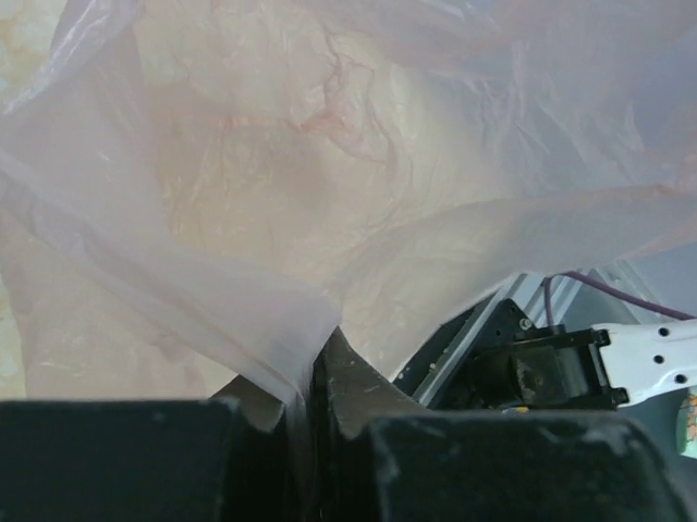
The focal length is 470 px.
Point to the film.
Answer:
[278, 175]

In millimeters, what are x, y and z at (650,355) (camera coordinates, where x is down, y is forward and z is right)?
(72, 377, 231)

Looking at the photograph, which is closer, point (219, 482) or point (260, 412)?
point (219, 482)

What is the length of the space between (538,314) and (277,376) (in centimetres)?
56.7

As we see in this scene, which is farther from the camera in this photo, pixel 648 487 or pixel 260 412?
pixel 260 412

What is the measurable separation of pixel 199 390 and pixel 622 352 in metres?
0.326

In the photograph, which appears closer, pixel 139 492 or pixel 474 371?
pixel 139 492

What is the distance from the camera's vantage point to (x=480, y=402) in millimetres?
488

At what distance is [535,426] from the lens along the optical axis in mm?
34

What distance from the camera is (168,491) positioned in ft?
0.096

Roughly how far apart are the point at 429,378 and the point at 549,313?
198 millimetres

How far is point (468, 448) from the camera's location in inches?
1.28

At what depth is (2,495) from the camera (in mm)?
28

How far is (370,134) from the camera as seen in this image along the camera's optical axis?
20.0 cm

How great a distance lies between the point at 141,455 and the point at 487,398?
48.9 cm

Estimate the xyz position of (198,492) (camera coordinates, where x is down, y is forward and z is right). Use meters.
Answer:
(0.015, 0.030, -0.010)

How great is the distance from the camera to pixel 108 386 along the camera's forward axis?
9.15 inches

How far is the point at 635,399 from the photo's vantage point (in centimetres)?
37.7
